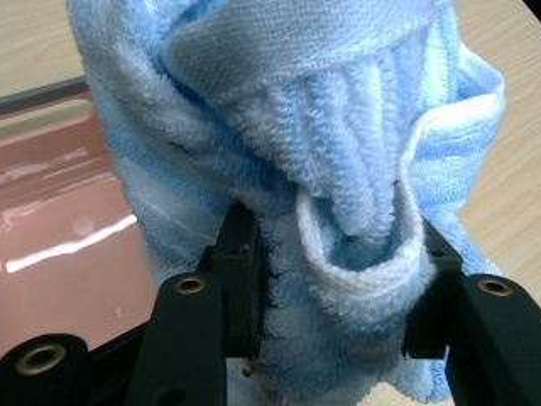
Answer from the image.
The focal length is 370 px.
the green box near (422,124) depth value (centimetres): green box not visible
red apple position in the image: not in view
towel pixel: (335,246)
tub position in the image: (32,246)
